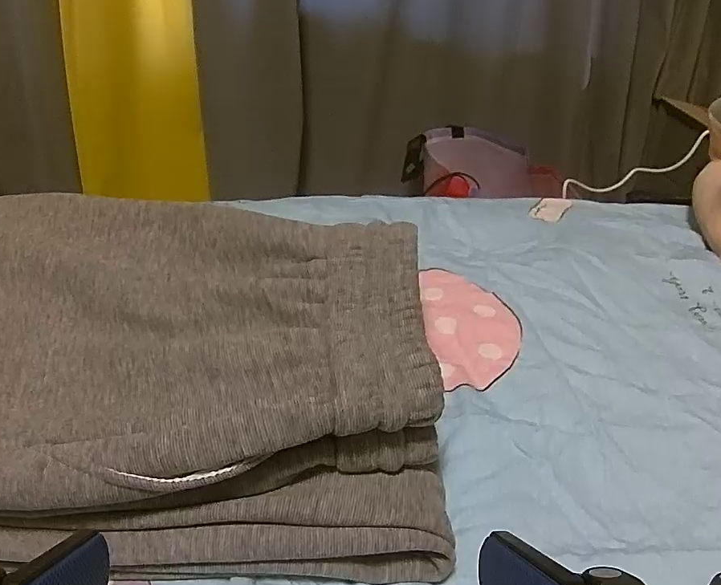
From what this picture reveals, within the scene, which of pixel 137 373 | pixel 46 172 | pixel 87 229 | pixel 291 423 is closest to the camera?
pixel 291 423

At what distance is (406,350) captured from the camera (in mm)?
267

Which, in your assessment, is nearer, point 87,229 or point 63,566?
point 63,566

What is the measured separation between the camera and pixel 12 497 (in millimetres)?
209

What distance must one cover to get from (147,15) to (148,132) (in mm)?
236

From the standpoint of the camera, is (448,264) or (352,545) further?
(448,264)

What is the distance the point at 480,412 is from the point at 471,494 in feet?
0.20

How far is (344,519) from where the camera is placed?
242 millimetres

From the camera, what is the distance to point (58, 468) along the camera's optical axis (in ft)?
0.70

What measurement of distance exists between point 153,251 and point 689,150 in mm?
1228

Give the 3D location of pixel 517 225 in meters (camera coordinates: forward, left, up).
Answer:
(0.566, -0.151, 0.067)

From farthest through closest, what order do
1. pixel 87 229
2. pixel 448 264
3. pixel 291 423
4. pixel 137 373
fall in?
pixel 448 264
pixel 87 229
pixel 137 373
pixel 291 423

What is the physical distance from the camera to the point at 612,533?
0.28 m

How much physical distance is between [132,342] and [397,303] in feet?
0.46

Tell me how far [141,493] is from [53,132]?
1079 millimetres

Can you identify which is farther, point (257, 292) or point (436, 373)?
point (257, 292)

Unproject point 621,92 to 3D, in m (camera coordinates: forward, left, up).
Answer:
(1.249, -0.604, 0.480)

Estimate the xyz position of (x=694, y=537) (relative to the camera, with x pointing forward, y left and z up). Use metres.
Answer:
(0.283, -0.195, -0.128)

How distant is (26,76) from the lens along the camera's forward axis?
98.2cm

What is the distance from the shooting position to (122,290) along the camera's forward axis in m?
0.32

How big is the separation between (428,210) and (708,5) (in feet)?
3.74

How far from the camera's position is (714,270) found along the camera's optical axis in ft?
1.66

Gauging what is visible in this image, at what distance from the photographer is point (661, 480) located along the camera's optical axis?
0.32m
